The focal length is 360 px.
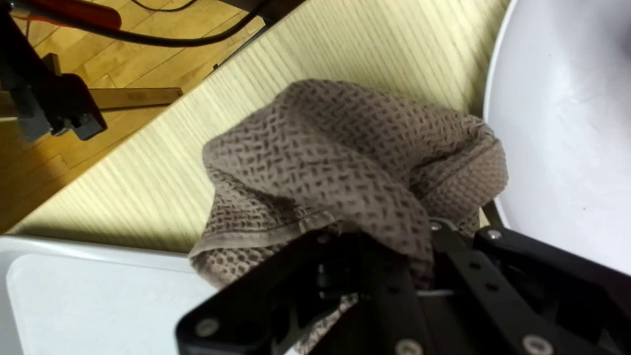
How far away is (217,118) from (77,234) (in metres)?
0.142

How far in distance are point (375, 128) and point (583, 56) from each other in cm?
10.6

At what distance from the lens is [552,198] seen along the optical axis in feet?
0.588

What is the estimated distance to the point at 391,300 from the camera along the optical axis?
3.29 inches

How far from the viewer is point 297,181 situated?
127mm

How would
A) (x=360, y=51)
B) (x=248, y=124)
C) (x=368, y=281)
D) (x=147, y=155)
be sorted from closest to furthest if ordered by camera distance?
(x=368, y=281)
(x=248, y=124)
(x=360, y=51)
(x=147, y=155)

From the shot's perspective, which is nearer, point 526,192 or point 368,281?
point 368,281

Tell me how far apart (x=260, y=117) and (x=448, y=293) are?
0.291 ft

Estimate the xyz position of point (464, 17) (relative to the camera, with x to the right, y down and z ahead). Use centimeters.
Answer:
(6.9, -7.4, 17.0)

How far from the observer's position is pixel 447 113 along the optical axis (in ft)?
0.507

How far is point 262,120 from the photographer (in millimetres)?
136

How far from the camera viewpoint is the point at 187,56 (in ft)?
3.217

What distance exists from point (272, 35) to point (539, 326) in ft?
0.564

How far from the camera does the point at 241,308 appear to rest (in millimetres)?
88

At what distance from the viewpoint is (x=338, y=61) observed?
18.7 cm

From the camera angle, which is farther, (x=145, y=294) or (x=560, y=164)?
(x=145, y=294)

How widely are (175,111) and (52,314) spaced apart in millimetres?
198

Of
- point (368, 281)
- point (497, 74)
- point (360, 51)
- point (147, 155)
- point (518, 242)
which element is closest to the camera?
point (368, 281)

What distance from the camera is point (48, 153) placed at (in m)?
1.149

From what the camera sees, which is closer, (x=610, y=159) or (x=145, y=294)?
(x=610, y=159)

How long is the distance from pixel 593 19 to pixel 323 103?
126 millimetres

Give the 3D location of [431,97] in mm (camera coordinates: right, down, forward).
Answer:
(57, -39, 183)

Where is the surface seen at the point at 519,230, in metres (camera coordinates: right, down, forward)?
(0.101, 0.028, 0.181)
